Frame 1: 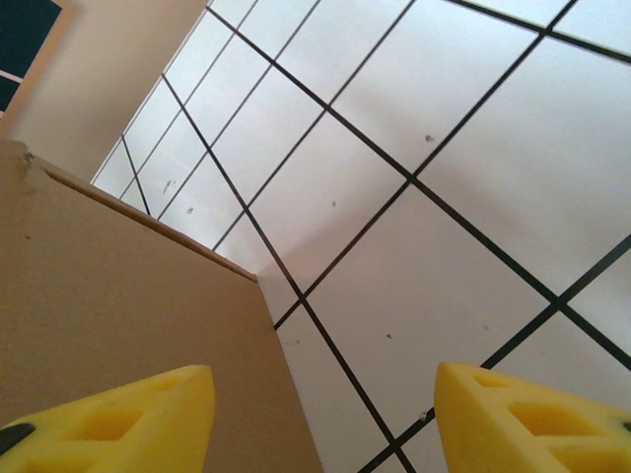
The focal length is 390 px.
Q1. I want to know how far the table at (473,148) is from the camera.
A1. Approx. 20.7 centimeters.

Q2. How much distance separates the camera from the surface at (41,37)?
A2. Approx. 47.3 centimeters.

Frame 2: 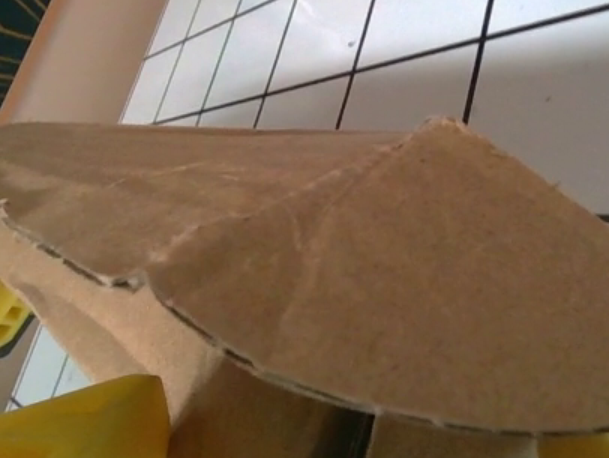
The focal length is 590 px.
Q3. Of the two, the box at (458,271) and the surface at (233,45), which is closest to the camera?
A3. The box at (458,271).

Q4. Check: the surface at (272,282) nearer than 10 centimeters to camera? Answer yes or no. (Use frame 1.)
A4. No.

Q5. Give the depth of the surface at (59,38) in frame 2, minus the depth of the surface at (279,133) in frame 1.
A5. 40.0 centimeters.

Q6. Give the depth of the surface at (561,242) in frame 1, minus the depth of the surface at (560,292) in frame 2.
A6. 10.5 centimeters.

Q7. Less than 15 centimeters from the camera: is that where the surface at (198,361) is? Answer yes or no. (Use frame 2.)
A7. Yes.

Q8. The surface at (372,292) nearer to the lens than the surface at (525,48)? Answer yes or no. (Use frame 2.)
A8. Yes.

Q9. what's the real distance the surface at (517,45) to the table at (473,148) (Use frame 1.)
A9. Approx. 6.1 centimeters.

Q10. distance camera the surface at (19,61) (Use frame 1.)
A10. Approx. 47.7 centimeters.

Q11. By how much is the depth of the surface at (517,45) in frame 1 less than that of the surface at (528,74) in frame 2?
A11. 6.4 centimeters.

